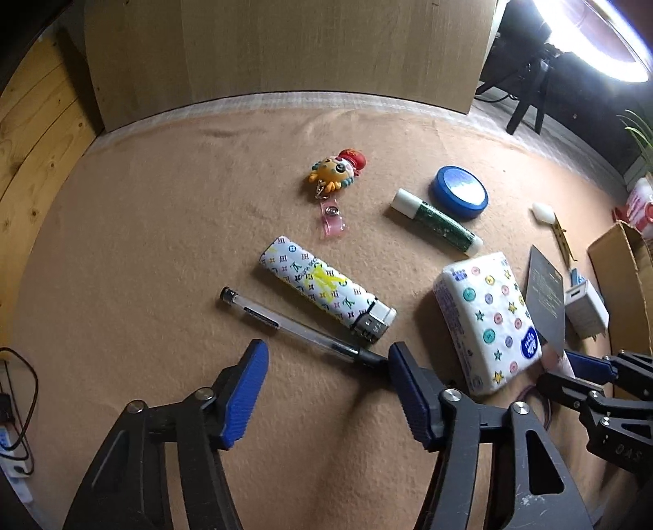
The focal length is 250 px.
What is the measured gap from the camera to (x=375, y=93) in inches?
10.28

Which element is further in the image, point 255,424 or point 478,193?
point 478,193

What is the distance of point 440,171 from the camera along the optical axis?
181 millimetres

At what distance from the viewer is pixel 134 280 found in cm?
14.0

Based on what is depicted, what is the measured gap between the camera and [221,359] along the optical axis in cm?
12.3

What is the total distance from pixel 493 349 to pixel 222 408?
0.413 ft

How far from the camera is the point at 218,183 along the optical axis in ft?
0.586

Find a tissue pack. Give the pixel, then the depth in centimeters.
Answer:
(488, 318), 11.2 centimeters

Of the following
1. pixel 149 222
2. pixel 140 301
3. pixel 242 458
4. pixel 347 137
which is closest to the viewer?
pixel 242 458

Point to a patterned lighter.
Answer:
(327,294)

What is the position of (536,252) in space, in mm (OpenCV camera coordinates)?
(187, -14, 166)

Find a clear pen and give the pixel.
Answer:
(286, 324)

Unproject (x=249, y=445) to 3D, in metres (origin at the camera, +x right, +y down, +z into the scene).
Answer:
(-0.041, 0.095, 0.103)

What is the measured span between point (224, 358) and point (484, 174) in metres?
0.269

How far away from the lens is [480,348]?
0.106 m

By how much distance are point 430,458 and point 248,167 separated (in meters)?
0.239

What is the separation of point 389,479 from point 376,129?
277 mm

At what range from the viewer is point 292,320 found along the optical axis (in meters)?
0.133

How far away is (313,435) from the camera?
108mm

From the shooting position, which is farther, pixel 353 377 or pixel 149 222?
pixel 149 222
